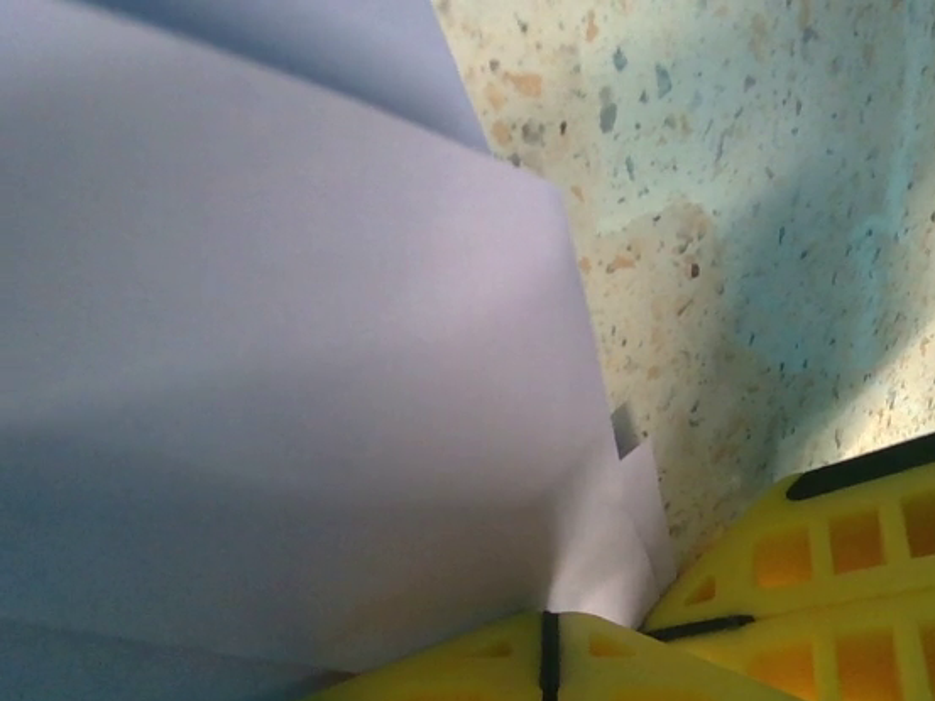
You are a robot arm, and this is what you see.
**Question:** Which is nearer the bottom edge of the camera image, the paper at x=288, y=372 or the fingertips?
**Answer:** the fingertips

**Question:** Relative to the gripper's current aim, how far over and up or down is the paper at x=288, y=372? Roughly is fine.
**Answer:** 2 cm left and 5 cm up

